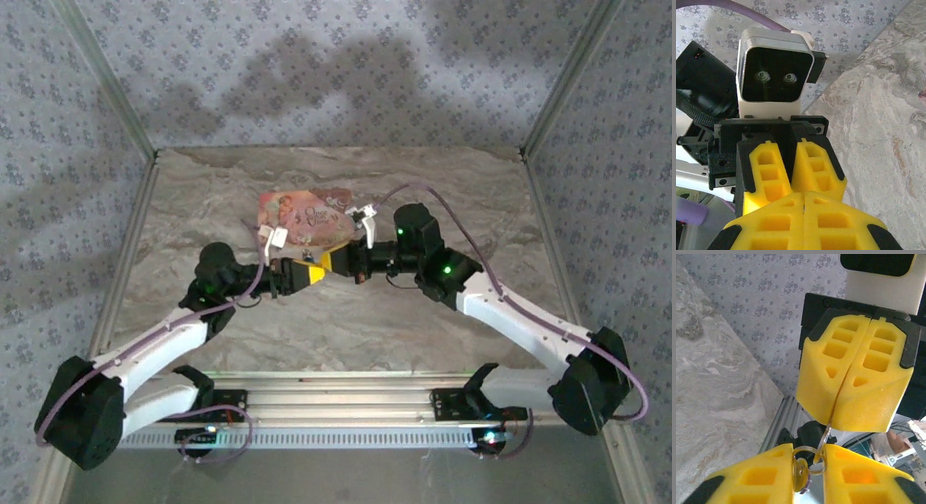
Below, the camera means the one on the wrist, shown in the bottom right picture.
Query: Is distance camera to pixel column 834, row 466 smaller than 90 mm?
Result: yes
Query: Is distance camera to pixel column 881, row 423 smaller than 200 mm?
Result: yes
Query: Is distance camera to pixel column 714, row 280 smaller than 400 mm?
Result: no
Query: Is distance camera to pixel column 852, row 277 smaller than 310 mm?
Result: yes
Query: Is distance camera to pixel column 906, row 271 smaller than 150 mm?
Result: yes
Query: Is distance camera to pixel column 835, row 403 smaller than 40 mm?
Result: no
